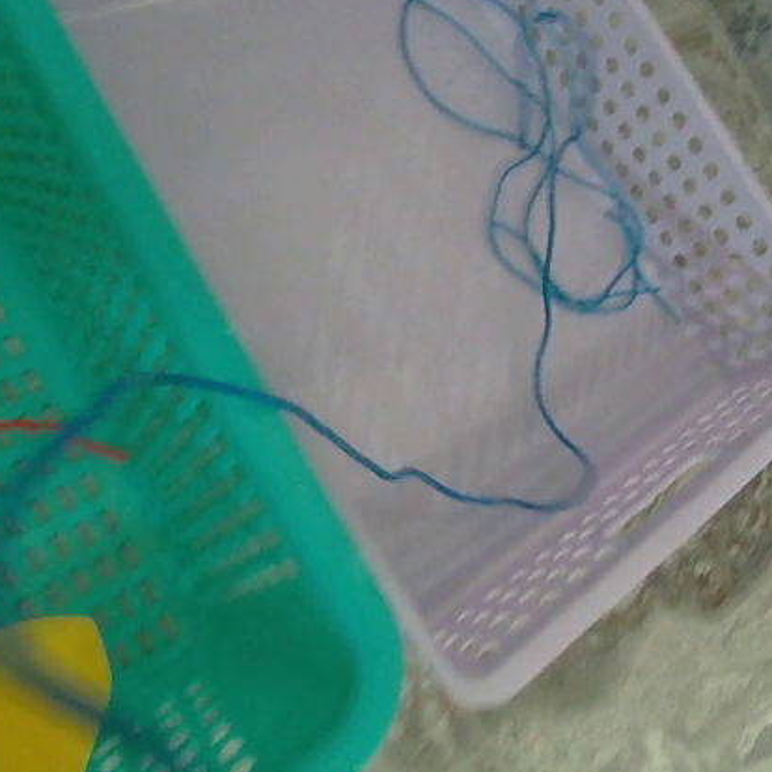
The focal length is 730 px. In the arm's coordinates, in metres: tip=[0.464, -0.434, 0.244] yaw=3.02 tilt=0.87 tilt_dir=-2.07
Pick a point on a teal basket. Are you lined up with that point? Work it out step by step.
Teal basket: at (209, 554)
Spot straight below the gripper: (279, 648)
Offset right in the image ~ -0.021 m
Offset up in the image ~ 0.031 m
Image right, in the arm's axes = (cos(yaw), sin(yaw)) = (cos(3.02), sin(3.02)) = (-0.993, 0.121)
Image up, in the arm's axes = (-sin(yaw), cos(yaw)) = (-0.121, -0.993)
Move = offset right * image right + offset up * image up = -0.021 * (-0.993, 0.121) + 0.031 * (-0.121, -0.993) = (0.017, -0.033) m
New position = tip + move = (0.464, -0.434) + (0.017, -0.033) = (0.481, -0.467) m
Length of the move = sqrt(0.017**2 + (-0.033)**2) = 0.037 m
Lined up (within 0.02 m)? 0.037 >= 0.02, so no
